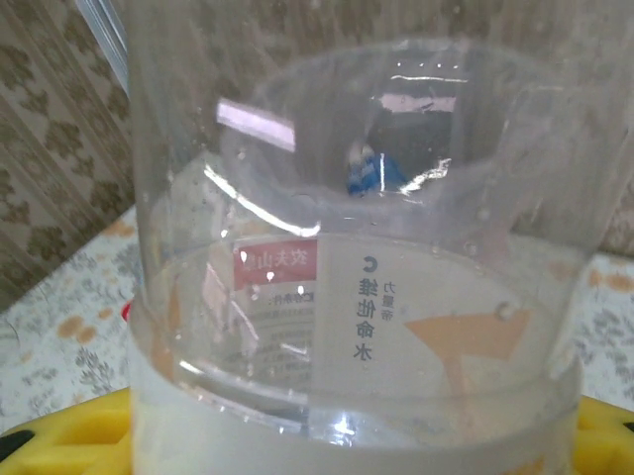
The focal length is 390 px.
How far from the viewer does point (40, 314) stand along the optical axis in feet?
2.027

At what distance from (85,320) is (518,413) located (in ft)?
2.176

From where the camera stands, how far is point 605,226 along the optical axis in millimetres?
497

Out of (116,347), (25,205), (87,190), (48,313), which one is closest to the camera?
(116,347)

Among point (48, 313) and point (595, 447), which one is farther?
point (48, 313)

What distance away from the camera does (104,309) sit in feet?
1.969

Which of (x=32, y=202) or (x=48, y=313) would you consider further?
(x=32, y=202)

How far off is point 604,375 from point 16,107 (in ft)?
2.982

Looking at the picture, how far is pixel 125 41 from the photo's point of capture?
721mm

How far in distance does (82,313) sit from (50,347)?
0.207ft

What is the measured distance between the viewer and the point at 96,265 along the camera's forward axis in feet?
2.217

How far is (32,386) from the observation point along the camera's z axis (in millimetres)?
525

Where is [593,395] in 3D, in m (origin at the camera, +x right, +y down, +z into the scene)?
(0.281, 0.162, 0.392)

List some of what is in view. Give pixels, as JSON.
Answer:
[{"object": "clear bottle", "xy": [347, 298]}]

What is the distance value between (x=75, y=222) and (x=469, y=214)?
740 millimetres

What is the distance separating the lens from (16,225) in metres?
0.675

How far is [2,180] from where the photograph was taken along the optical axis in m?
0.640

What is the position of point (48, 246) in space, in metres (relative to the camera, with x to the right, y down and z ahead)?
(-0.518, 0.018, 0.729)
